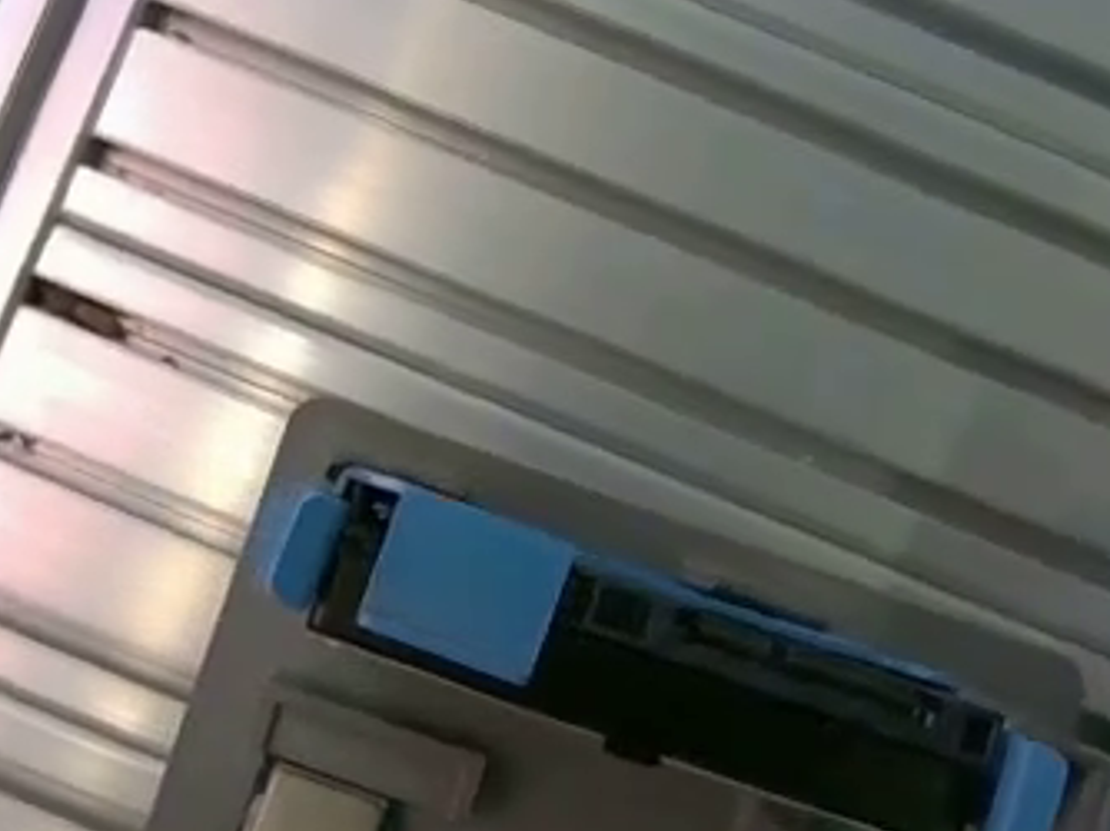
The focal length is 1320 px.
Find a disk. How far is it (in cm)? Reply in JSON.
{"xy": [709, 663], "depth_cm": 19.1}
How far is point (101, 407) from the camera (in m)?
0.347
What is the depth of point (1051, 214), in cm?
35.2
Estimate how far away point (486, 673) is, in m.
0.186
